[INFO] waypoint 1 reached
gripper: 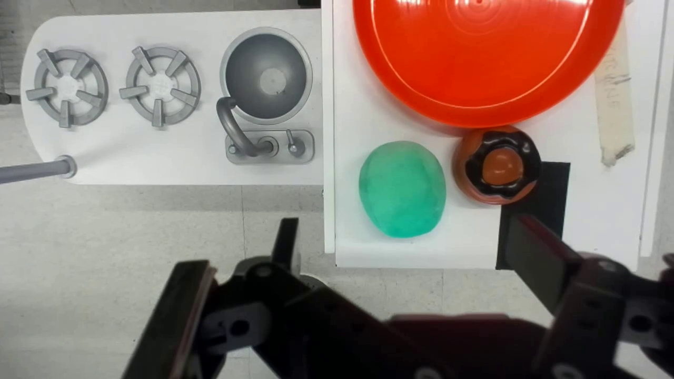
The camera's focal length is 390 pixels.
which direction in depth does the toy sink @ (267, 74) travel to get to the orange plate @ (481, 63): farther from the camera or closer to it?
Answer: closer
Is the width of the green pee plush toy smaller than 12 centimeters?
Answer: yes
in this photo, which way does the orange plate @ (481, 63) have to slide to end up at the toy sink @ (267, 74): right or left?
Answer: left
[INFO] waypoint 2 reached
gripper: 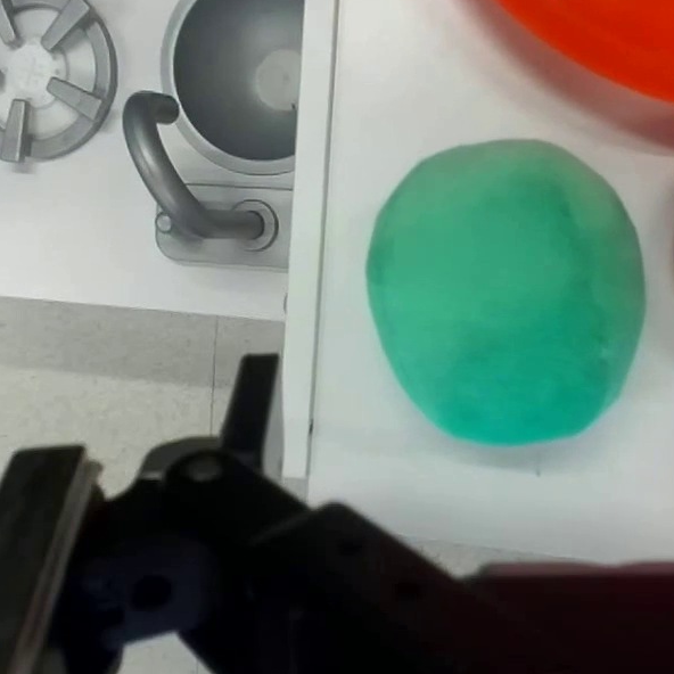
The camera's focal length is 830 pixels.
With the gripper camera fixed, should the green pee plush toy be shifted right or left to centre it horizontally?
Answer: left
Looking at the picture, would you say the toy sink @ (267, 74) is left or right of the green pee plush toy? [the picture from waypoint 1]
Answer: left
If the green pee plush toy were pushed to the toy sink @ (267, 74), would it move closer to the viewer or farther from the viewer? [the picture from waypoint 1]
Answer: farther
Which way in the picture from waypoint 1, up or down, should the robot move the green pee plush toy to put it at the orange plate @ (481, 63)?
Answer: up
